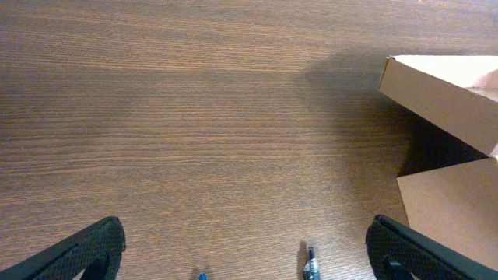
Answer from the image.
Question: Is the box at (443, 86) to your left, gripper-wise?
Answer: No.

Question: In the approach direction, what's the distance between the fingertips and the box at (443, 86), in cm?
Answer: 14.5 cm or so.

